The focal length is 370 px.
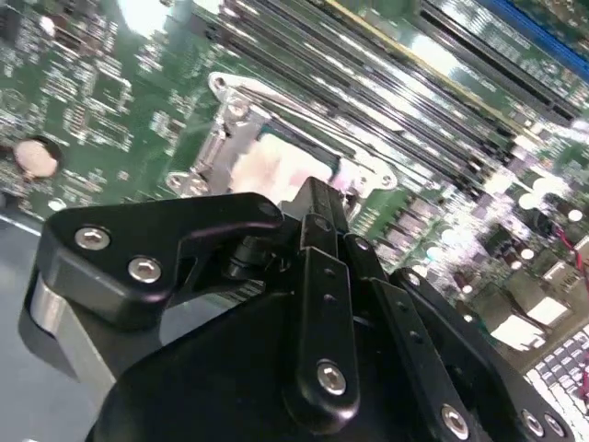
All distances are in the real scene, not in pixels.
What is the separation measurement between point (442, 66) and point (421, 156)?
0.137ft

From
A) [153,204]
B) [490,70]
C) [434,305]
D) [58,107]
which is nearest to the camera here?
[153,204]

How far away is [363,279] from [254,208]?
0.039 meters

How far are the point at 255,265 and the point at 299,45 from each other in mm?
103

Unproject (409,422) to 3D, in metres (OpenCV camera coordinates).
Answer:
(0.022, 0.039, 0.070)

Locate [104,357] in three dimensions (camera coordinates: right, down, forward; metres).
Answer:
(-0.033, 0.025, 0.064)

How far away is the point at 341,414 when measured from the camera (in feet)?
0.198

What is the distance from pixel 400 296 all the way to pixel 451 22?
0.117m

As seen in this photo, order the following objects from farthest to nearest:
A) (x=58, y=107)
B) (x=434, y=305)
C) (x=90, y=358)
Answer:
(x=58, y=107) → (x=434, y=305) → (x=90, y=358)

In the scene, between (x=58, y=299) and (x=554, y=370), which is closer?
(x=58, y=299)

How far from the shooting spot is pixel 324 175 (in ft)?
0.591

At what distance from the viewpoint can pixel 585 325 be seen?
0.592 feet

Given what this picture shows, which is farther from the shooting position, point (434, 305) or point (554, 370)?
point (554, 370)

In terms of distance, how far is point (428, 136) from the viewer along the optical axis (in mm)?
176

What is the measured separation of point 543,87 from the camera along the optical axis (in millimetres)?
156

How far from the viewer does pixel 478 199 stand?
0.172 meters

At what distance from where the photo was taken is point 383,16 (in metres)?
0.155

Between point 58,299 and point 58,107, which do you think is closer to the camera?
point 58,299

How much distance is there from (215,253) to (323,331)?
4.9cm

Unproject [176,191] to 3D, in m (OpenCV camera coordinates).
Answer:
(-0.063, -0.014, 0.195)

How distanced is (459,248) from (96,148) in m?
0.204

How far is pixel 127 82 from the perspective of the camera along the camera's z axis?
0.562 ft

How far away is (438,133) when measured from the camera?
175 mm
